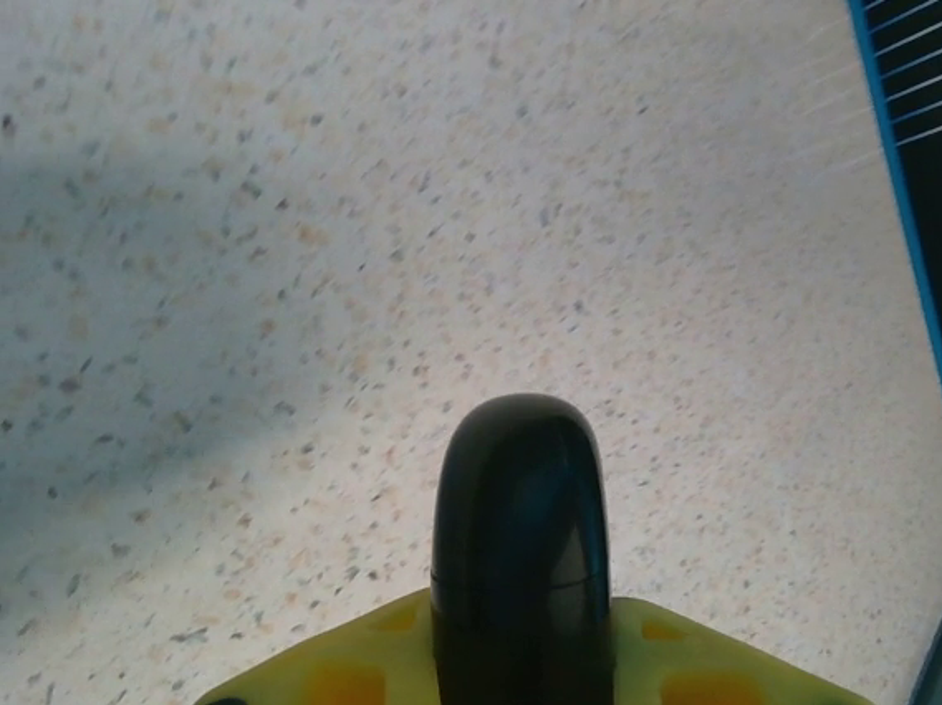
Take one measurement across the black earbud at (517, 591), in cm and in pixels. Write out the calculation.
Actual size ≈ 1.9 cm
Endpoints: (433, 596), (608, 587)
Apparent size = √((608 - 433)² + (596 - 587)²) = 175 px
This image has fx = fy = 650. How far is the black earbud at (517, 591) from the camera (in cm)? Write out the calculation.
Depth = focal length · actual size / apparent size = 650 · 1.9 / 175 = 7.1 cm
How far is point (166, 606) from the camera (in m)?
0.13
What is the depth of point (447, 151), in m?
0.19
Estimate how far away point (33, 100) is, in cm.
12.3
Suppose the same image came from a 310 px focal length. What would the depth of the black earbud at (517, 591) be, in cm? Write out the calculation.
Depth = focal length · actual size / apparent size = 310 · 1.9 / 175 = 3.4 cm
